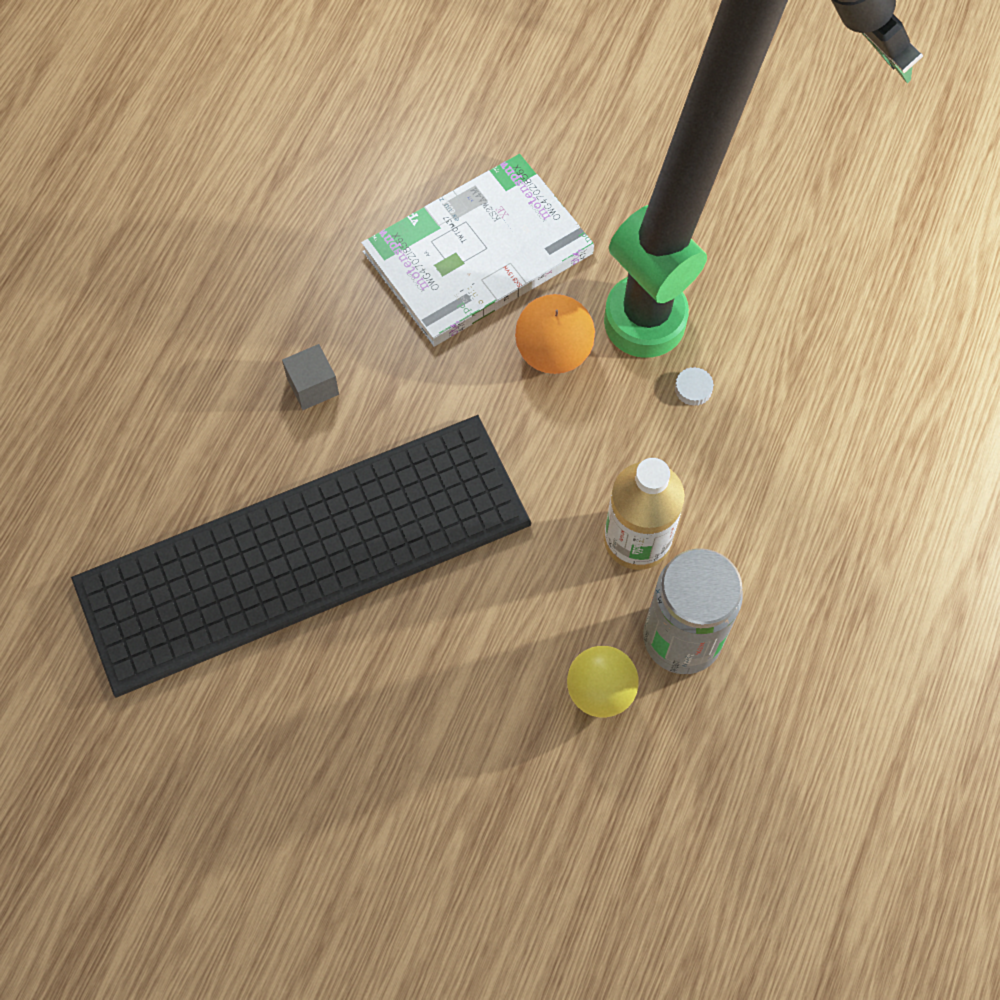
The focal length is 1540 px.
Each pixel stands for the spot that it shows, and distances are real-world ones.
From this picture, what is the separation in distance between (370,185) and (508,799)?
694mm

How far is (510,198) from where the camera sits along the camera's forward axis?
5.471 feet

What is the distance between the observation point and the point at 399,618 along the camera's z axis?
4.916 feet

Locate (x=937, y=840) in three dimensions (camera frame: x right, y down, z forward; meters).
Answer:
(0.403, 0.313, 1.418)

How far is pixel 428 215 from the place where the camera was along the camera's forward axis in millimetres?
1658

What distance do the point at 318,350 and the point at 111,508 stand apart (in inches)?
10.27

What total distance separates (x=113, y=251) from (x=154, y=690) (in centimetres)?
49.6

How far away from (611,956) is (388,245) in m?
0.762

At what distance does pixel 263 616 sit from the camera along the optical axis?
1.480 m

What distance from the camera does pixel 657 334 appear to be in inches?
62.37

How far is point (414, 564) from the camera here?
1.506m

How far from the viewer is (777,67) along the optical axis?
5.781 feet

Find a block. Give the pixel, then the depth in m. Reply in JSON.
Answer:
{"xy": [310, 376], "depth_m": 1.555}

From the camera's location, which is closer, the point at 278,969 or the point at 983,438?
the point at 278,969

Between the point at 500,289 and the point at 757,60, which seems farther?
the point at 500,289

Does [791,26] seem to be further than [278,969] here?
Yes

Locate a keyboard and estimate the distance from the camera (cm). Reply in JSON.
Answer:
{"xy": [297, 554], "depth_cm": 150.6}

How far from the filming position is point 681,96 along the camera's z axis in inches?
68.70

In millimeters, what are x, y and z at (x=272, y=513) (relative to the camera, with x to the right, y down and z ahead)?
(-225, 13, 1522)
